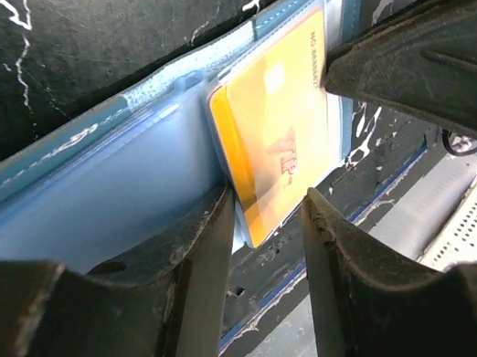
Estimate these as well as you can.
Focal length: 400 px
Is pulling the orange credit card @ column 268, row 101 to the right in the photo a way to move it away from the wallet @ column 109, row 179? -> Yes.
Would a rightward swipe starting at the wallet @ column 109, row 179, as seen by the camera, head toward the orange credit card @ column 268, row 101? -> Yes.
